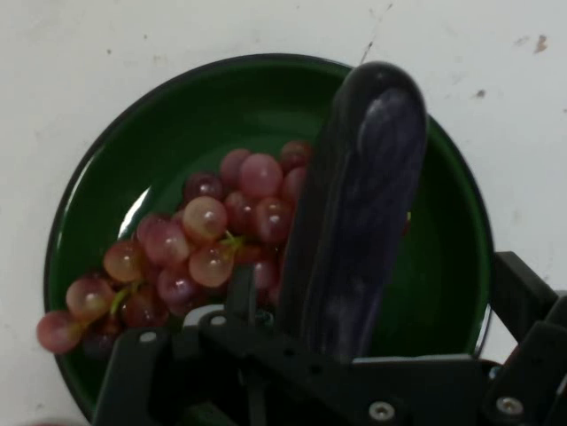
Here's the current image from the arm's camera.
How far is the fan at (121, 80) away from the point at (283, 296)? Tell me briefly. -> I can't tell, because I don't see any fan.
Point to the purple eggplant, then give the depth in inches. -> (354, 231), 7.7 inches
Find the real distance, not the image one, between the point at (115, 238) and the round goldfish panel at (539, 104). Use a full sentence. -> This image doesn't seem to have a round goldfish panel in it.
